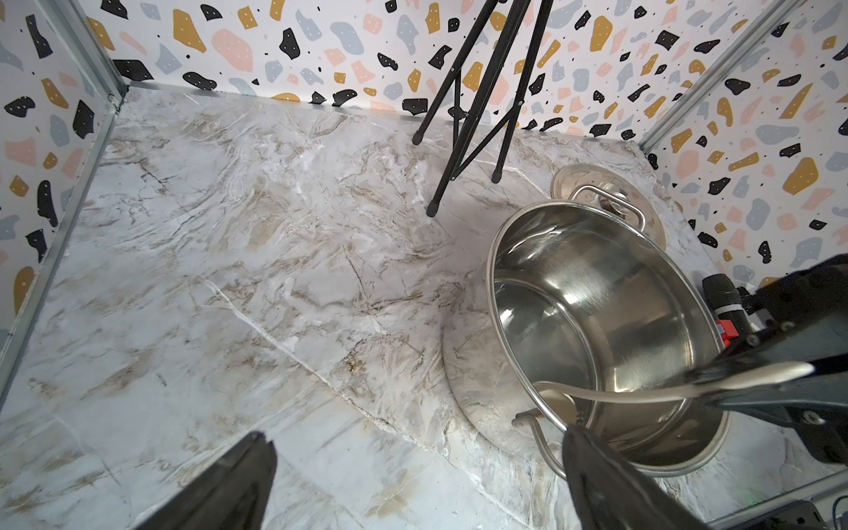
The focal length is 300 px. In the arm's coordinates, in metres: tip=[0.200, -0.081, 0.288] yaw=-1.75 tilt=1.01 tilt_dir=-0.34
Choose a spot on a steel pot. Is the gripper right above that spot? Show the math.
Steel pot: pixel (578, 308)
Where the gripper would land: (357, 454)
Gap right in the picture ≈ 0.318 m
Gap up in the picture ≈ 0.183 m
Picture right, in the arm's axes = (cos(yaw), sin(yaw)) = (cos(-1.75), sin(-1.75)) = (-0.178, -0.984)
Picture up, in the arm's axes = (-sin(yaw), cos(yaw)) = (0.984, -0.178)
Move = gap right × picture right + gap up × picture up = 0.318 × (-0.178, -0.984) + 0.183 × (0.984, -0.178) = (0.123, -0.345) m
Target = tip + move = (0.200, -0.081) + (0.123, -0.345) = (0.323, -0.426) m
Length of the move = √(0.123² + (-0.345)²) = 0.366 m
Lined up (within 0.02 m)? 0.366 ≥ 0.02, so no
